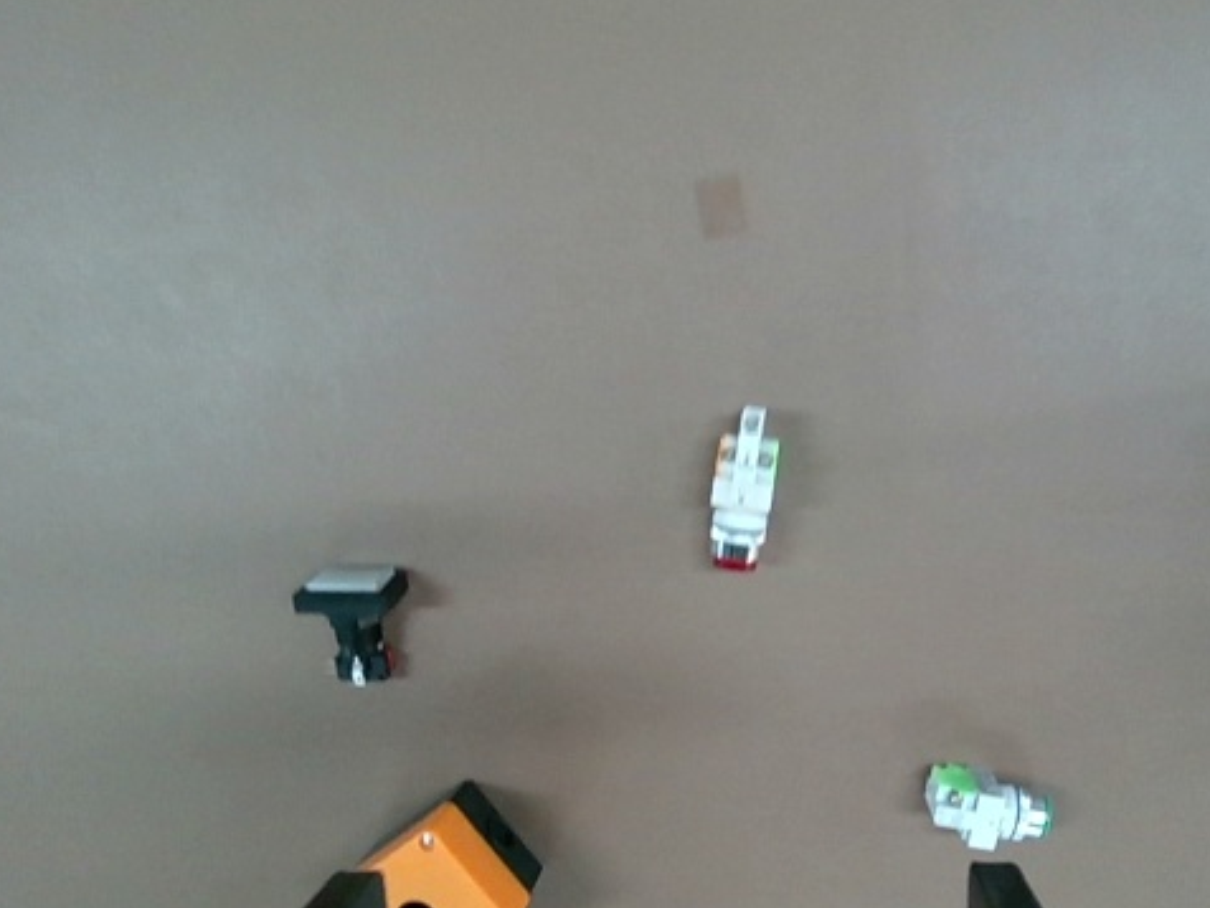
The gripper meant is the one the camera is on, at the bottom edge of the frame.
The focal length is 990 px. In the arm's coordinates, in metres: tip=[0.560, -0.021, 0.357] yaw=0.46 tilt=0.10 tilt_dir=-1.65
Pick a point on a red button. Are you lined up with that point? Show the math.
Red button: pixel (741, 488)
Going straight down, the gripper lands at: (761, 523)
Error right in the image ≈ -0.010 m
Error up in the image ≈ 0.018 m
Image right, in the arm's axes = (cos(yaw), sin(yaw)) = (cos(0.46), sin(0.46)) = (0.896, 0.444)
Image up, in the arm's axes = (-sin(yaw), cos(yaw)) = (-0.444, 0.896)
Move = error right × image right + error up × image up = -0.010 × (0.896, 0.444) + 0.018 × (-0.444, 0.896) = (-0.017, 0.012) m
Target = tip + move = (0.560, -0.021) + (-0.017, 0.012) = (0.543, -0.009) m
Length of the move = √((-0.017)² + 0.012²) = 0.021 m
Lined up (within 0.02 m)? 0.021 ≥ 0.02, so no
